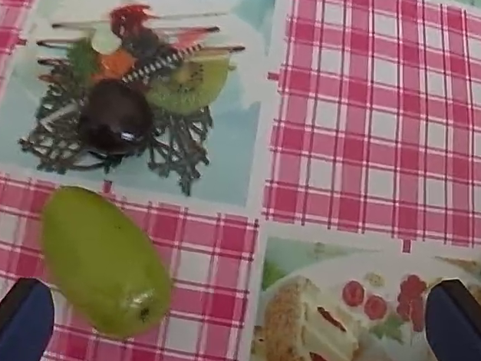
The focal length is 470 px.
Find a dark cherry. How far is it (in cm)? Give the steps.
Position in the image: (116, 119)
Opposite edges: (100, 155), (131, 87)
Span in pixels = √((131 − 100)² + (155 − 87)²) = 75 px
Physical span ≈ 2.8 cm
Depth = focal length × physical span / span in pixels = 470 × 2.8 / 75 = 17.5 cm
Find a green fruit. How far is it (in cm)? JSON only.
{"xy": [104, 264], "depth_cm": 14.3}
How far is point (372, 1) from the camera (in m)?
0.22
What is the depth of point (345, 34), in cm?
21.2
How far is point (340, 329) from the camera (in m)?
0.17
